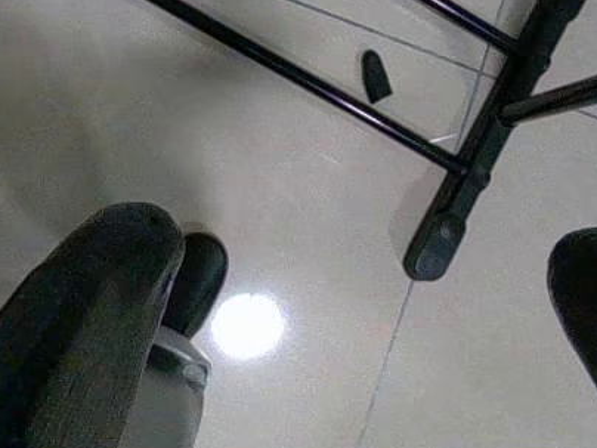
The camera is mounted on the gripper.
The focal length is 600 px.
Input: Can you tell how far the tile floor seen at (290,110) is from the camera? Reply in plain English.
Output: Relative to the camera, the tile floor seen at (290,110) sits at a depth of 25 inches.
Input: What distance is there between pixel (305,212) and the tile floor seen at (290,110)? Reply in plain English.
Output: The 3D distance between pixel (305,212) and the tile floor seen at (290,110) comes to 4 inches.
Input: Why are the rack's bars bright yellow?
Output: The rack's bars aren't yellow; they are black.
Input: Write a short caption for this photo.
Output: A robot gripper hovers over a shiny floor near a rack with dark bars.
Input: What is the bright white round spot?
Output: a light reflection
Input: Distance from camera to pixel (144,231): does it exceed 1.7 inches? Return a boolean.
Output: true
